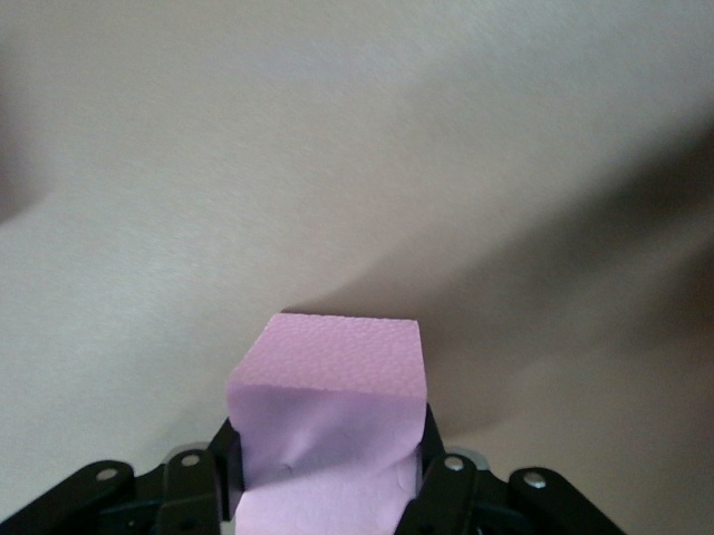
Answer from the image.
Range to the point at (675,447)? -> 18.2 centimetres
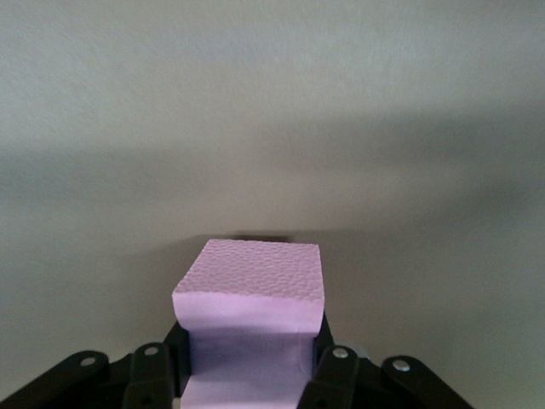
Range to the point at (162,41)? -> 16.5 centimetres
